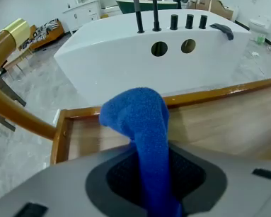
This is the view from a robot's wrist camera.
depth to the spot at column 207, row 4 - 1376 millimeters
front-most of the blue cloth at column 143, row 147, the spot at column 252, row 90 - The blue cloth at column 143, row 147
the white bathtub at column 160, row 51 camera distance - 607 millimeters
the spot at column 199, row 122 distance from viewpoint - 121 millimeters
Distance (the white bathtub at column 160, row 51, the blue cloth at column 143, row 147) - 674 millimeters
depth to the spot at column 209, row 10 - 1431 millimeters
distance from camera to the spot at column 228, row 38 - 472 millimeters
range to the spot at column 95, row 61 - 635 millimeters
